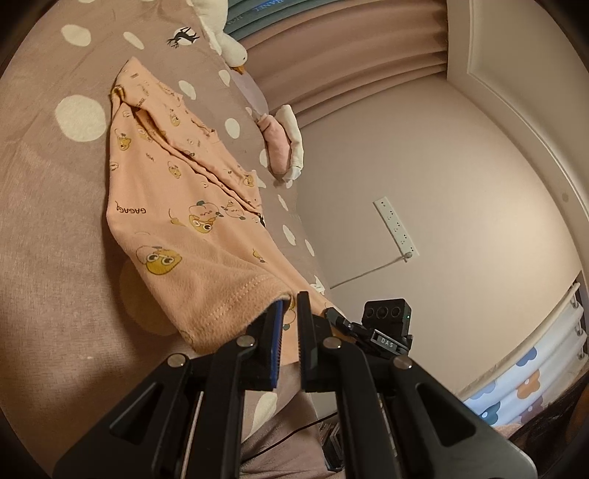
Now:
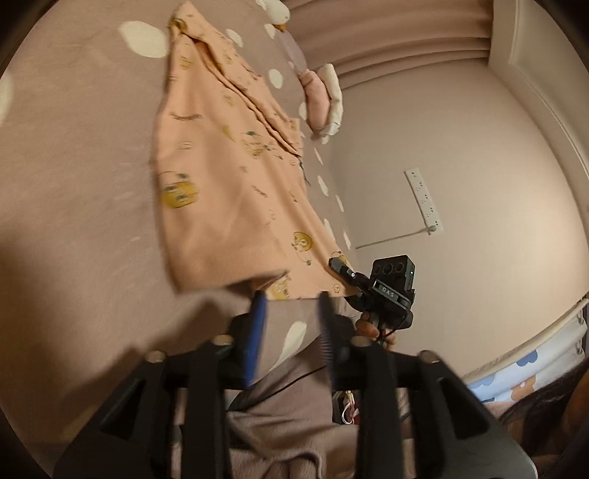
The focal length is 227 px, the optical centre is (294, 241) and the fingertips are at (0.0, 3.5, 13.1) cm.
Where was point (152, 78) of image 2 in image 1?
[87, 170]
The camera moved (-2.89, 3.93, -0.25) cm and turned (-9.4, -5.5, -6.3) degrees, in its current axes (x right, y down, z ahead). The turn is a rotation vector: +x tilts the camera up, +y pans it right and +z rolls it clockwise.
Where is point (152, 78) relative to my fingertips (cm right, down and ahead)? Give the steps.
Match in image 1: (87, 170)
Lens distortion: too large to triangulate
Depth by eye ~ 11.5 cm
Right of the camera ~ -11.2 cm
Down from the camera ~ -12.8 cm
From the fingertips = (right, down, depth) - fingertips = (-11.2, -12.8, 11.5) - (0.0, 3.5, 13.1) = (-11.2, -16.3, -1.6) cm
If I closed now, would that point be between the fingertips? no
